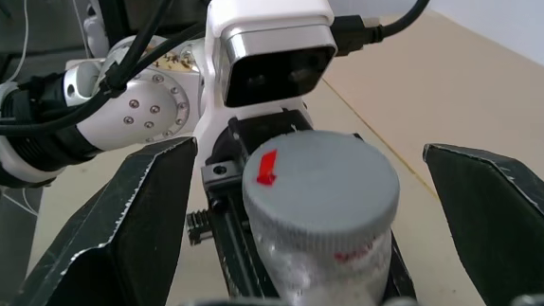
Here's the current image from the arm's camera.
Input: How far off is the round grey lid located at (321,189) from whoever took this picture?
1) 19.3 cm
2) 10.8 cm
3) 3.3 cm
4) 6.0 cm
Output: 2)
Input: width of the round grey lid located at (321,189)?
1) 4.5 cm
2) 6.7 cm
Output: 1)
